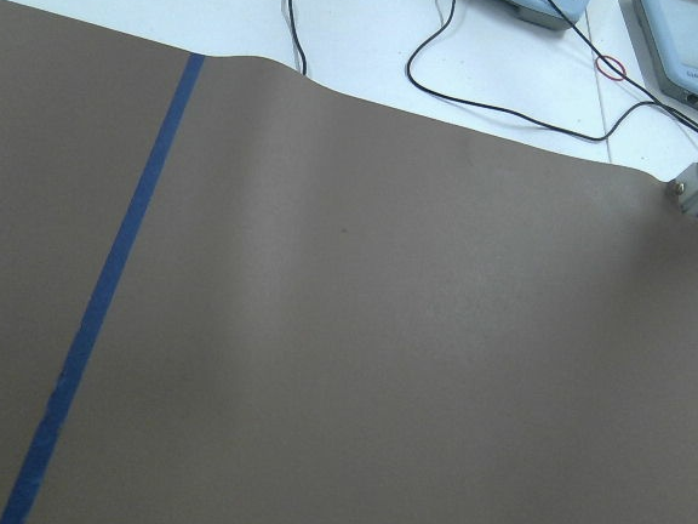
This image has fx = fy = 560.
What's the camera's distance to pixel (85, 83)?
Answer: 356mm
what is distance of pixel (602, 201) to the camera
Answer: 416mm
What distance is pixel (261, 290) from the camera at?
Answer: 312mm
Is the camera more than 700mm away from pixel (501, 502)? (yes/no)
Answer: no
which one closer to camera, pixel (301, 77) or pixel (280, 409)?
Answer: pixel (280, 409)
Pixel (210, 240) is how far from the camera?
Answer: 320mm
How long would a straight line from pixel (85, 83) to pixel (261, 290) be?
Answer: 180mm
